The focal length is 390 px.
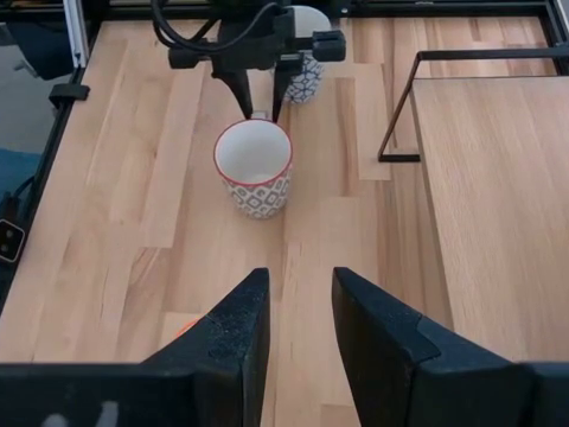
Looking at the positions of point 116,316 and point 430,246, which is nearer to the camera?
point 116,316

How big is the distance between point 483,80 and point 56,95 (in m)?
0.58

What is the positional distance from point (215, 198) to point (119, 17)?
0.41 meters

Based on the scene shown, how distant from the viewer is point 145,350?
1.377 feet

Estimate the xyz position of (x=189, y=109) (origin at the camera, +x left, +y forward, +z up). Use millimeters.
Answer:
(143, 567, 155)

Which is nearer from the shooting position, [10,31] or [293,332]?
[293,332]

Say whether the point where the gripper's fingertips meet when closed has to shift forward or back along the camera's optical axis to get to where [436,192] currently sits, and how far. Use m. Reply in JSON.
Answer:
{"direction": "forward", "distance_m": 0.225}

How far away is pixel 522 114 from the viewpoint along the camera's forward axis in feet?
1.21

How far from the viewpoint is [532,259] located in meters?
0.31

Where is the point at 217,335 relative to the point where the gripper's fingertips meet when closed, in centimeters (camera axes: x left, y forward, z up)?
(1.7, -4.3, -0.2)

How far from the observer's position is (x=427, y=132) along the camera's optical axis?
0.36 metres

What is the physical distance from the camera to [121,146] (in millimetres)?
539

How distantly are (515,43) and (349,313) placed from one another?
0.69 meters

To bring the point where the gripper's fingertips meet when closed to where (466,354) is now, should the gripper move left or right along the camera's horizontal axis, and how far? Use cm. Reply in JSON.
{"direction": "right", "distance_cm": 2.3}

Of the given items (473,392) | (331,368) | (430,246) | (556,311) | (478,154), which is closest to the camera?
(473,392)

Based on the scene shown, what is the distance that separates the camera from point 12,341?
42.4 centimetres

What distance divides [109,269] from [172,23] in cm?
43.9

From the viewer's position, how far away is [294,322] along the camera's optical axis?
43.4 centimetres

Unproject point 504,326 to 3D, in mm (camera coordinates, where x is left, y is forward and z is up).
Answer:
(-161, 287, -83)

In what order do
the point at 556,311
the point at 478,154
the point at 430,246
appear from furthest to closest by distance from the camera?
the point at 430,246 > the point at 478,154 > the point at 556,311

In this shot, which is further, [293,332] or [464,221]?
[293,332]

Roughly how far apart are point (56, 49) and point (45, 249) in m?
0.79

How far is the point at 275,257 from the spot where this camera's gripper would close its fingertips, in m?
0.36

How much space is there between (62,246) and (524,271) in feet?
1.64

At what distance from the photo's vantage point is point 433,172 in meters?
0.34

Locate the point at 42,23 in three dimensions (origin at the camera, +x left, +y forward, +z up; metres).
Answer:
(0.445, 0.679, 0.349)

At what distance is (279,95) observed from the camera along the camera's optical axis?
0.42 m
